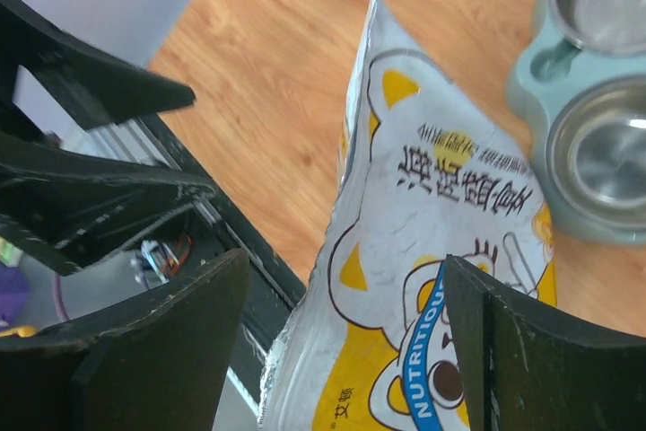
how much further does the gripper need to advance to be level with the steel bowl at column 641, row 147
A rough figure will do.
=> 188 millimetres
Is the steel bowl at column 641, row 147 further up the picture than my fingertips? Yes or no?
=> yes
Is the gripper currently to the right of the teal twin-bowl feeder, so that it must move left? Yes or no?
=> no
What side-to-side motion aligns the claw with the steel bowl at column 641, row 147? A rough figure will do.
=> 263 millimetres right
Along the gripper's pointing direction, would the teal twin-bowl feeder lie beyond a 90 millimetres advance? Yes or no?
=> yes
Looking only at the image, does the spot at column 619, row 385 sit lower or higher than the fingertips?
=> lower
